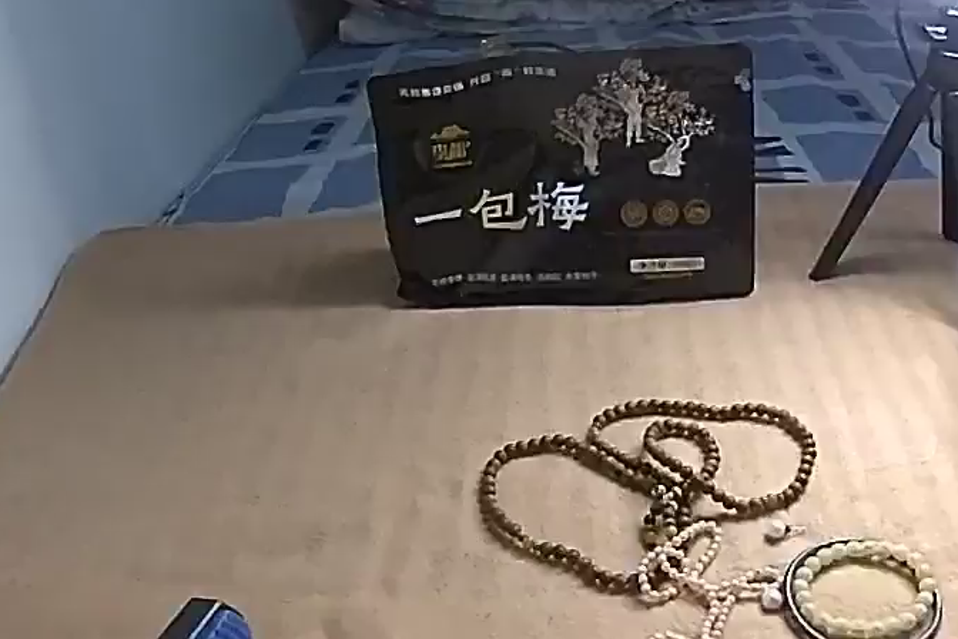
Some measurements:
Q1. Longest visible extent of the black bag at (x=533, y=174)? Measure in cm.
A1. approx. 23.3 cm

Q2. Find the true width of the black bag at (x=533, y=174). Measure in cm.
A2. approx. 16.0 cm

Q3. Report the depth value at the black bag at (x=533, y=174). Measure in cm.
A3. approx. 54.1 cm

